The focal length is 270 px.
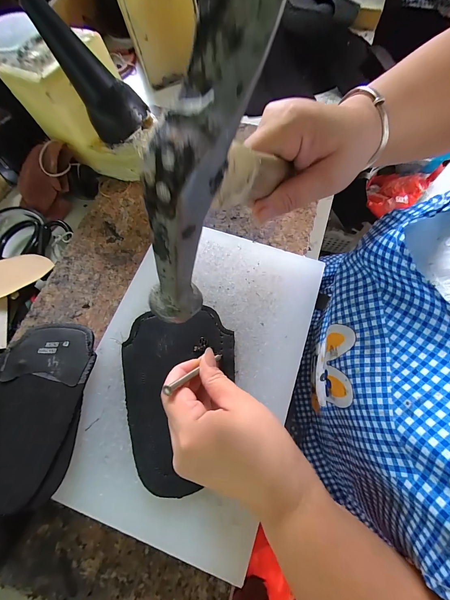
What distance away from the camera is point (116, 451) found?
233mm

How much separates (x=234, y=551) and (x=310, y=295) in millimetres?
228

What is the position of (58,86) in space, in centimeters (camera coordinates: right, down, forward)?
(-19.1, -24.2, 31.1)

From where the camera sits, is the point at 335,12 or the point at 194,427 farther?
the point at 335,12

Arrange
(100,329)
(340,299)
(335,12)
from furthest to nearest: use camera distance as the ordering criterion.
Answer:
(335,12) > (100,329) > (340,299)

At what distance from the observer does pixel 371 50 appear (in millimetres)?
536

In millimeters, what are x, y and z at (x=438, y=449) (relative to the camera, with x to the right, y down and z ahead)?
(103, 73, 131)

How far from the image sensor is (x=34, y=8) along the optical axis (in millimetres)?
262

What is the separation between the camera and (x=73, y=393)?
24.7cm

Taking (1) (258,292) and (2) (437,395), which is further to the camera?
(1) (258,292)

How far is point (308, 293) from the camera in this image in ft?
0.935

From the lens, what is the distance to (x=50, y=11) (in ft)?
0.874

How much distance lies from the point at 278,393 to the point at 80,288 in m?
0.260

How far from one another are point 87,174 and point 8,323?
23.7cm

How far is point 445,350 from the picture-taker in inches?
5.97

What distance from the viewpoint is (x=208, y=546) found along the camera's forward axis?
208mm

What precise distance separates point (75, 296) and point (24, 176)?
0.740ft

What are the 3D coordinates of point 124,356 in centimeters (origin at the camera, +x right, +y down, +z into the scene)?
(-9.8, 5.5, 26.2)

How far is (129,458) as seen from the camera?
0.230m

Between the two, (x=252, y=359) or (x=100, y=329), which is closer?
(x=252, y=359)

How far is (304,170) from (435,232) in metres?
0.093

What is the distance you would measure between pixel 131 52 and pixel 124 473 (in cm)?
74.9

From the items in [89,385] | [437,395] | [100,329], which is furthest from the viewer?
[100,329]
